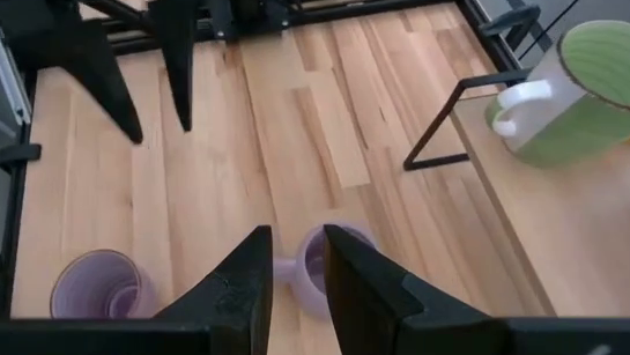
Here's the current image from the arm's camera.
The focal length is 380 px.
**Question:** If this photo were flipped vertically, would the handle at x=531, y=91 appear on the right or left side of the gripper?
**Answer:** right

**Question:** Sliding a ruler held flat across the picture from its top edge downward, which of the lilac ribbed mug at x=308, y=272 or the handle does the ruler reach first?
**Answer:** the handle

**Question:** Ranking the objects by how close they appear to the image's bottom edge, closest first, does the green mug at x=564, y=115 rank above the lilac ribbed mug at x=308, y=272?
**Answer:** no

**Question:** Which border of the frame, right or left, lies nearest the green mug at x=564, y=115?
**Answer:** right

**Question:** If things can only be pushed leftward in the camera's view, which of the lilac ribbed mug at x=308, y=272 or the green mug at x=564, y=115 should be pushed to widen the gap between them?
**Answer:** the lilac ribbed mug

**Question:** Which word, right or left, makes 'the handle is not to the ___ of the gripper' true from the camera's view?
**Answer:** left

